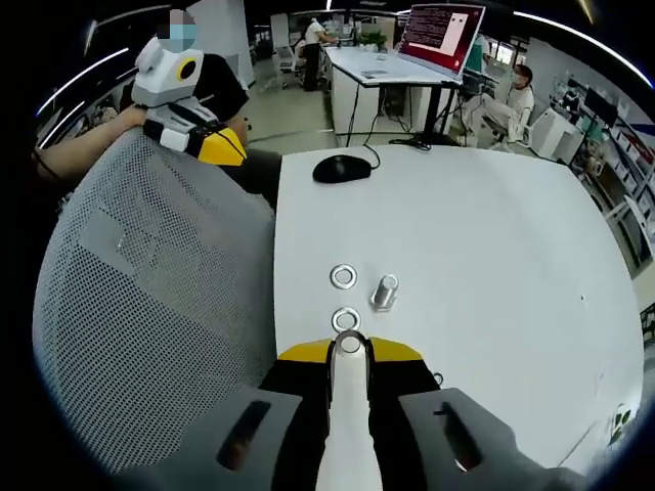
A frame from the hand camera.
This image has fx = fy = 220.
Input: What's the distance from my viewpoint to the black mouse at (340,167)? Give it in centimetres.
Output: 38.4cm
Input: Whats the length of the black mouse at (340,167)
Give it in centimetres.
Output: 10.6cm
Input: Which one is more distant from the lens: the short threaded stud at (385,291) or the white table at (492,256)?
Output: the white table
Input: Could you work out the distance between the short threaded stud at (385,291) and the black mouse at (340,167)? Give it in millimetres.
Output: 258mm
